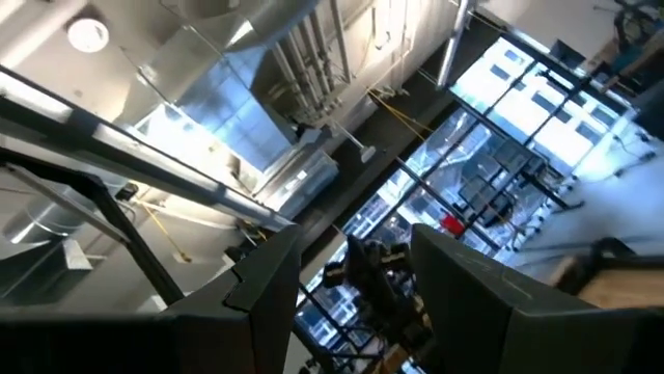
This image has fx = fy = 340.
Between the point at x=480, y=177 and the point at x=305, y=22, the nearer to the camera turns out to be the point at x=305, y=22.
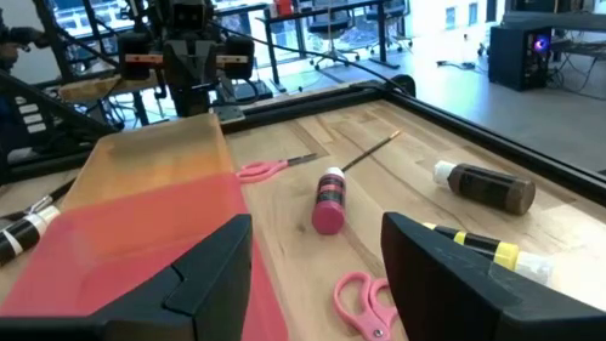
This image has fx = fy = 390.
Between the point at x=300, y=35 and the point at x=17, y=119, the nearer to the camera turns out to be the point at x=17, y=119.
